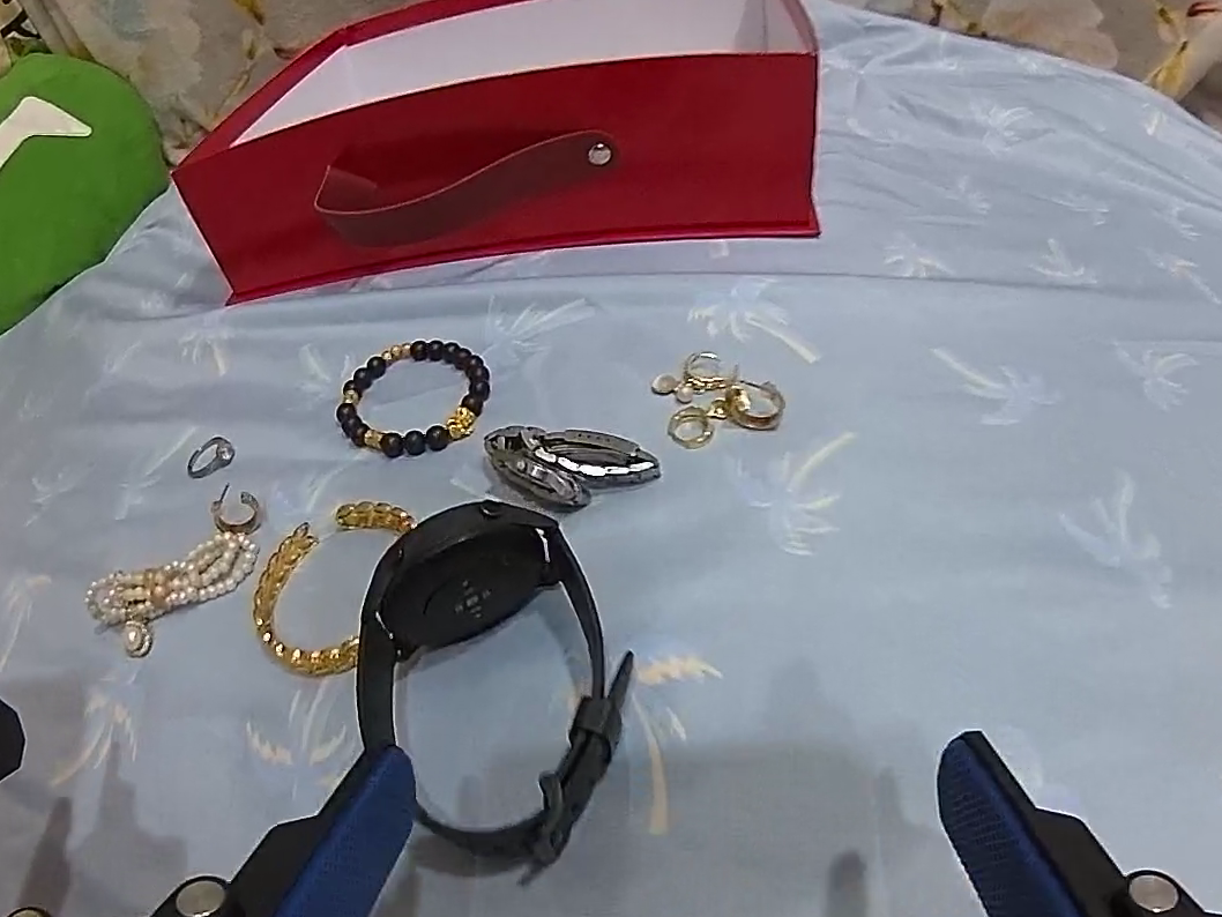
The open red box at (512, 163) is the target. Does the black watch at (490, 657) need to go farther from the camera or closer to it to reach it? Answer with one word. farther
In the image, is the metal watch at (571, 463) down or up with respect to the open red box at (512, 163)? down
On screen, relative to the black watch at (490, 657), is the open red box at (512, 163) up or down? up
